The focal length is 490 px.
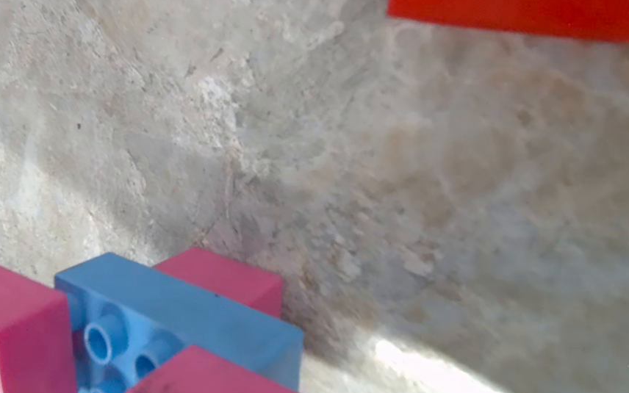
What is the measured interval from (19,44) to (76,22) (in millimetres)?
34

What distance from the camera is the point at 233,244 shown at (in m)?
0.139

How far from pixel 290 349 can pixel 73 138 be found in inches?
4.24

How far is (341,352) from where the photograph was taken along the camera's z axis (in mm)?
130

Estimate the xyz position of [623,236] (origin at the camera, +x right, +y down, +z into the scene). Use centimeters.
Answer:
(5.3, 0.6, 10.0)

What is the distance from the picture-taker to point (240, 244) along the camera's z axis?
137 millimetres

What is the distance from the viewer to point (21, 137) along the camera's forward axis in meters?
0.174

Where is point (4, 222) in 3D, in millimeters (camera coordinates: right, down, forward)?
(-132, 11, 191)

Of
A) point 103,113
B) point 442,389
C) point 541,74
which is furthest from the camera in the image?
point 103,113

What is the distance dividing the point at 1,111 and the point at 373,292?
0.516ft

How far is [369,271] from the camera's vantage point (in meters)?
0.122

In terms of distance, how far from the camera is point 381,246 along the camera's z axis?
120 millimetres

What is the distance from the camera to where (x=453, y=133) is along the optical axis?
108 millimetres

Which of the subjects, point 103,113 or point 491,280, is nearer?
point 491,280

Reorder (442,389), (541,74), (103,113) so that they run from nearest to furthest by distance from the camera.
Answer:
1. (541,74)
2. (442,389)
3. (103,113)

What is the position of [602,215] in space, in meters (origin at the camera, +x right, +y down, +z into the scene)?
(0.050, 0.003, 0.100)

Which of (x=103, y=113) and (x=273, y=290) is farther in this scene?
(x=103, y=113)

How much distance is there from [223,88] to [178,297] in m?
0.052

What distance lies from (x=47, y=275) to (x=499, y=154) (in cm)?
16.7

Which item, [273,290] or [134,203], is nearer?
[273,290]

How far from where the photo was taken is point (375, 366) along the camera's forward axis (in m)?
0.127

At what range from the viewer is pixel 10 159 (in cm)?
18.0

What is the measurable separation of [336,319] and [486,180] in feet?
0.159
